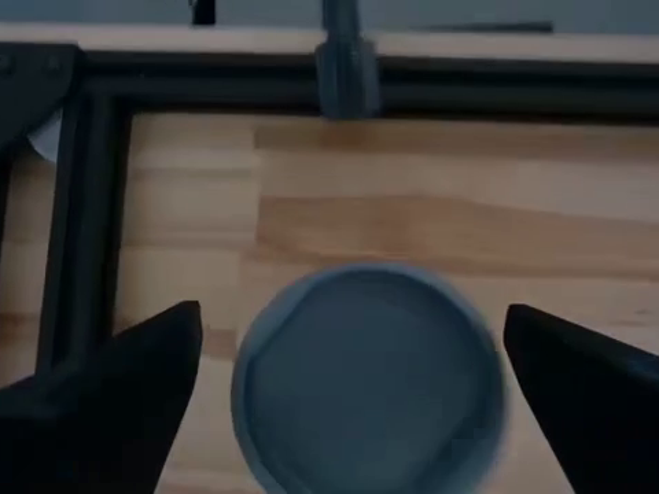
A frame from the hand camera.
* **the surface at (530, 29) depth from viewpoint (millimetres):** 193
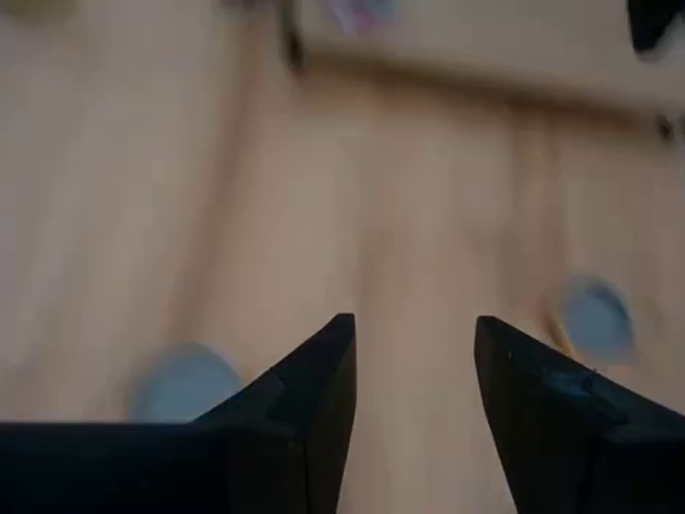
* **the surface at (428, 170) depth from viewpoint (millimetres):** 422
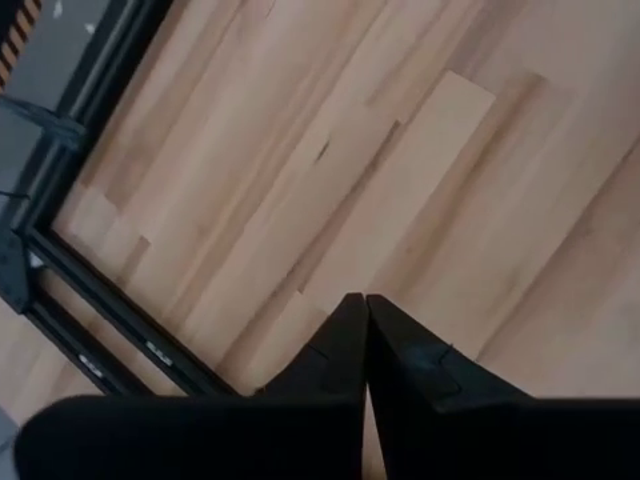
* **the surface at (11, 382) depth from viewpoint (millimetres):** 446
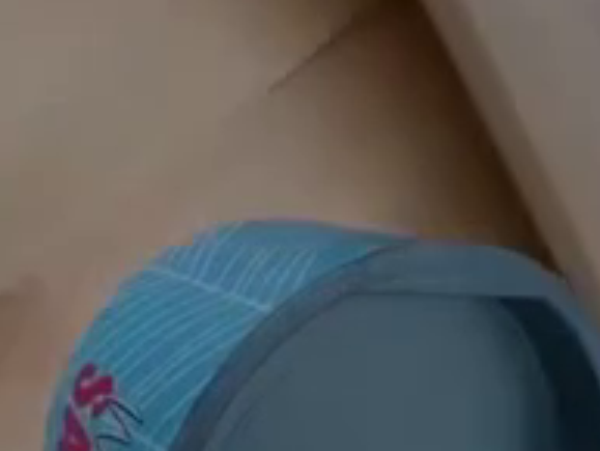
* **the surface at (82, 405) depth from viewpoint (millimetres):** 112
